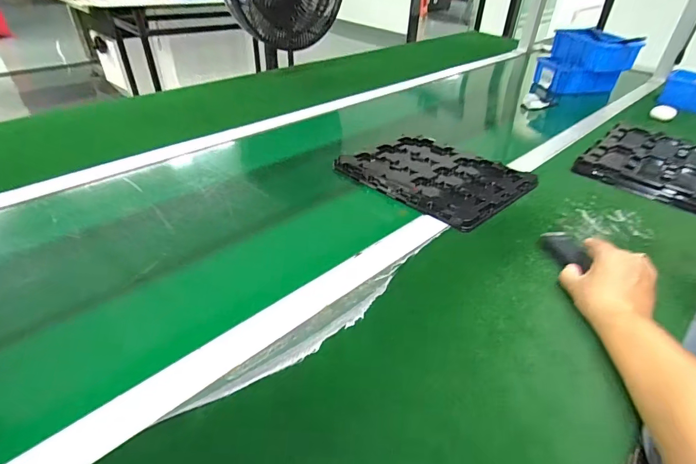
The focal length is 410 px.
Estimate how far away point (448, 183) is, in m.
0.68
